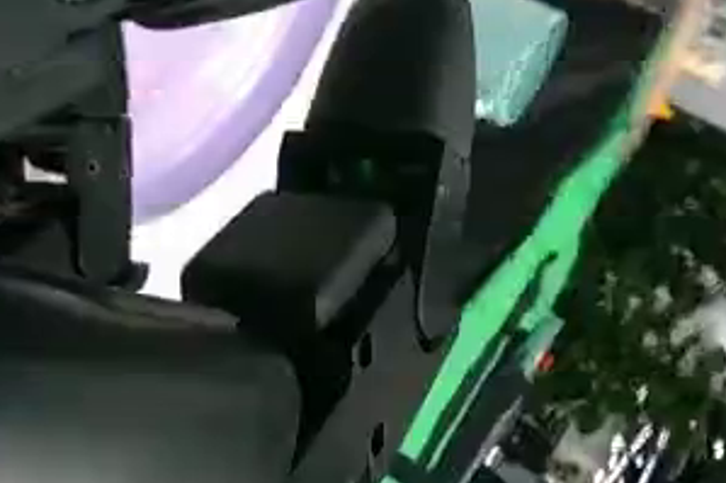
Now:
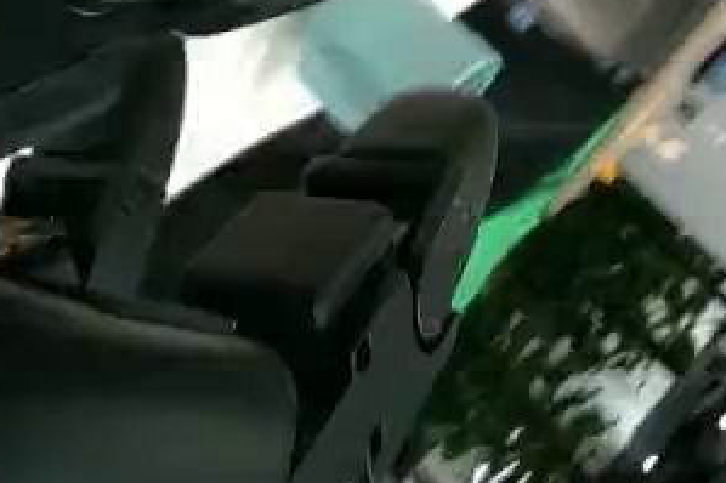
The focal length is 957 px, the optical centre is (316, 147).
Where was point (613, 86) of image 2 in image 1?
[645, 24]
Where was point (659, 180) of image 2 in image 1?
[711, 102]
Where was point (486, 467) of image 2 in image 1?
[622, 435]
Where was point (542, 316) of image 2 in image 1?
[635, 268]
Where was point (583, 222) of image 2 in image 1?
[651, 166]
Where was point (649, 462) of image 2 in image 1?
out of view
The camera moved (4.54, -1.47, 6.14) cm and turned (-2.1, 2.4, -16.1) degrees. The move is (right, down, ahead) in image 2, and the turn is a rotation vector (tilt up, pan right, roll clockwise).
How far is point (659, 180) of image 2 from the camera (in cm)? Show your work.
Same point in image 1: (711, 102)
Lens distortion: small
Corrected for the turn = (711, 102) rotated by (2.1, -2.4, 16.1) degrees = (667, 172)
Parallax in x = 667 - 659 = 8 px, too small to triangulate
Depth by eye ≈ 275.7 cm
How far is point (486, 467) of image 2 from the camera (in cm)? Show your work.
Same point in image 1: (622, 435)
Lens distortion: small
Corrected for the turn = (622, 435) rotated by (2.1, -2.4, 16.1) degrees = (491, 461)
Parallax in y = 461 - 467 = -6 px, too small to triangulate
Depth by eye ≈ 457.3 cm
